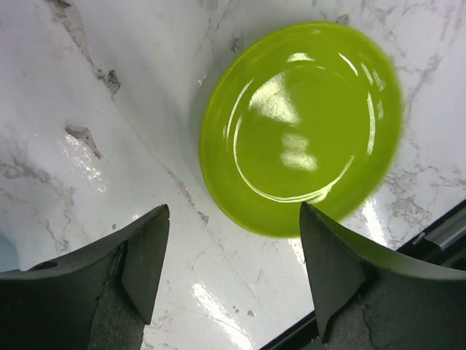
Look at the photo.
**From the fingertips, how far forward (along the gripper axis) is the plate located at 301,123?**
3.2 in

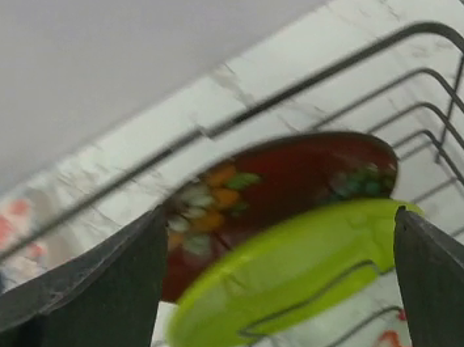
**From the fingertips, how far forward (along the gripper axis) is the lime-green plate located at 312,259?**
1.6 in

